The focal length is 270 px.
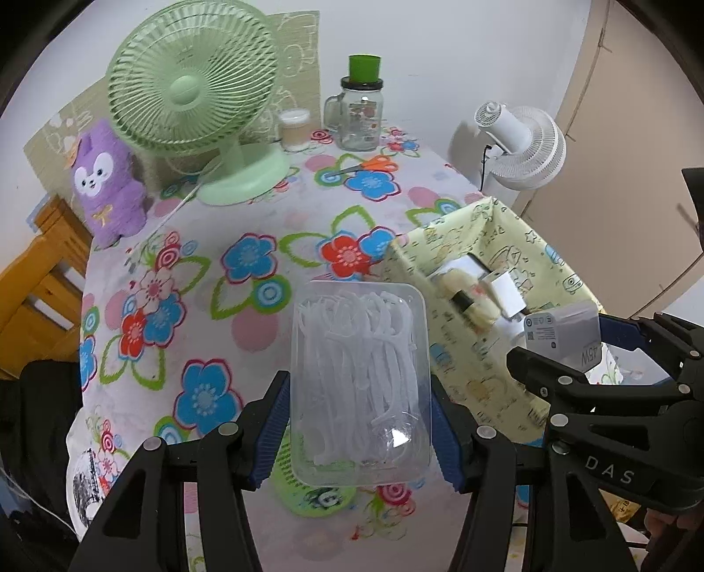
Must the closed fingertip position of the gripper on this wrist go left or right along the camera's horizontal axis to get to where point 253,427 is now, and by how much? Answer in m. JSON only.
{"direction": "left", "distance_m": 0.033}

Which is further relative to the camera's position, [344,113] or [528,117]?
[528,117]

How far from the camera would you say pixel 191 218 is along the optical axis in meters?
0.36

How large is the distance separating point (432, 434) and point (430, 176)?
1.429 ft

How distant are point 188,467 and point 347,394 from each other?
0.07 metres

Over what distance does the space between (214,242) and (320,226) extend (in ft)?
0.50

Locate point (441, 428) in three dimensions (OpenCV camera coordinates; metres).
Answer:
(0.031, 0.043, 0.086)

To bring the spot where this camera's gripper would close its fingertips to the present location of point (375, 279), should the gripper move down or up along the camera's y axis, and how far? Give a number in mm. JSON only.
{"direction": "up", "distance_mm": 67}

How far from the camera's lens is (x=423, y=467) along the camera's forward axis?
9.6 centimetres

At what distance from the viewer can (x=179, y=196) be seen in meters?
0.39

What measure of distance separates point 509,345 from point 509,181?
2.024ft

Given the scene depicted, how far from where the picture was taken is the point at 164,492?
46mm

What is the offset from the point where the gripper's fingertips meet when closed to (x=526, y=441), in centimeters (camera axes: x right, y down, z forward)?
(13.2, 6.8, 2.7)

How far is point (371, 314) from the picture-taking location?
0.11 metres

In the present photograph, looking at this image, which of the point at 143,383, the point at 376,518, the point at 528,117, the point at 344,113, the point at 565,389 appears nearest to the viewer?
the point at 565,389

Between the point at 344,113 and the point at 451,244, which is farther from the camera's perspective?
the point at 344,113

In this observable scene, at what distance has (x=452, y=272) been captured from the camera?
10.17 inches

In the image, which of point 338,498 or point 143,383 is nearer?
point 338,498

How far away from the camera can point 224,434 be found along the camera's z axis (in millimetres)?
71

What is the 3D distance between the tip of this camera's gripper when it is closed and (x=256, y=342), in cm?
17.4

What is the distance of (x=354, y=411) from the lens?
0.10 meters

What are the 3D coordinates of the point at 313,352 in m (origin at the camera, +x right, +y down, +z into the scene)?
(-0.017, 0.019, 0.111)

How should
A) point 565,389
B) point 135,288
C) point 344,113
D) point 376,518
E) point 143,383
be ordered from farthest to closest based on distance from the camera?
point 344,113 > point 135,288 > point 143,383 > point 376,518 > point 565,389

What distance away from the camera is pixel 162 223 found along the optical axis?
1.160 feet

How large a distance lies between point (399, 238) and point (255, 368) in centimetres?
18.7

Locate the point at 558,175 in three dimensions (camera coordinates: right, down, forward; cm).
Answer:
(93.8, -60.8, 87.5)

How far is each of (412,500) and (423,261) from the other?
0.754 feet
